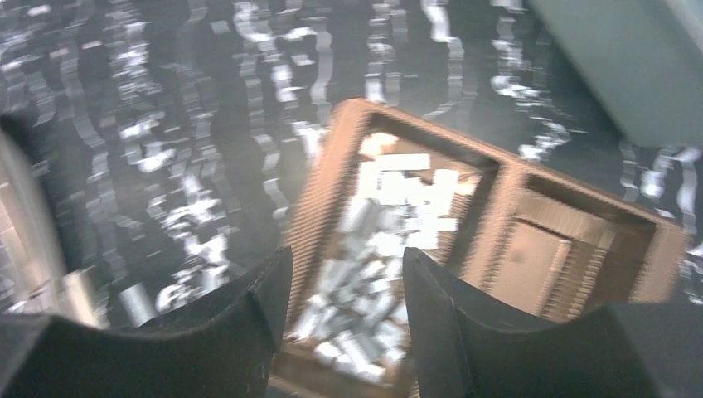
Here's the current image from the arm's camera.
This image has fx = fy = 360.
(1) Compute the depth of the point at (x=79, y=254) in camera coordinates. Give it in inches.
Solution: 11.2 in
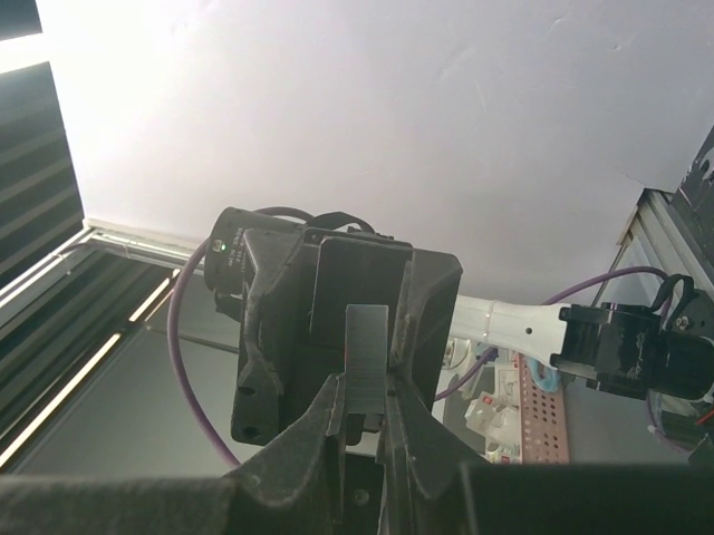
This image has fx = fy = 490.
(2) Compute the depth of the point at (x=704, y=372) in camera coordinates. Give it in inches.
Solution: 16.7 in
